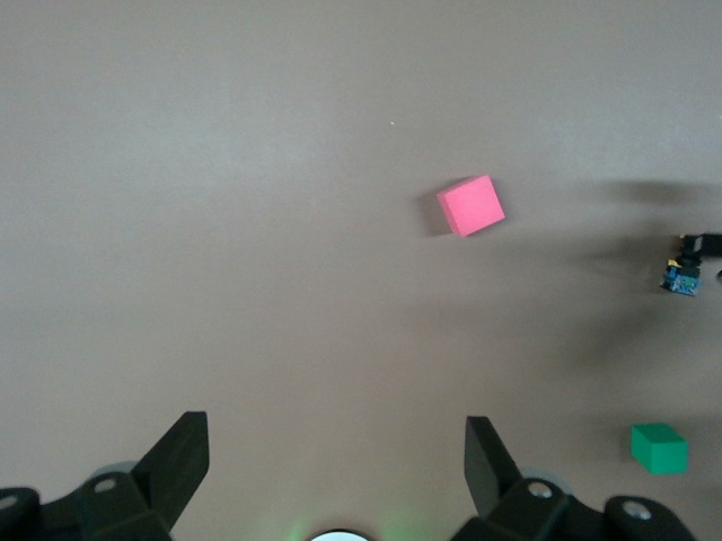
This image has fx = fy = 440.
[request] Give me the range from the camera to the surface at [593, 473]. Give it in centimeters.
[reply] Estimated at 67.7 centimeters.
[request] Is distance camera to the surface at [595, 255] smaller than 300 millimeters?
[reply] No.
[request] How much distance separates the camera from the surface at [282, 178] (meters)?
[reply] Maybe 0.600 meters.
